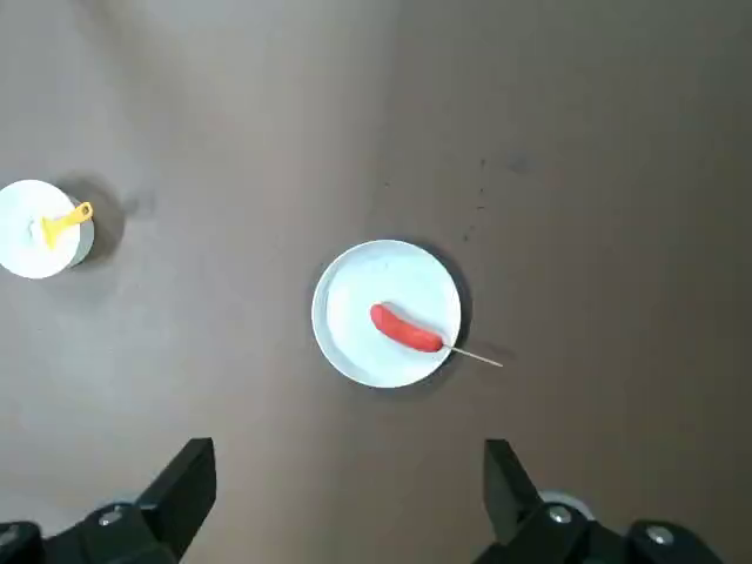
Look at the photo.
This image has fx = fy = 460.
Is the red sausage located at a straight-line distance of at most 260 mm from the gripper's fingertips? No
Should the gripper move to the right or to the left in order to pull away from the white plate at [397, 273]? left
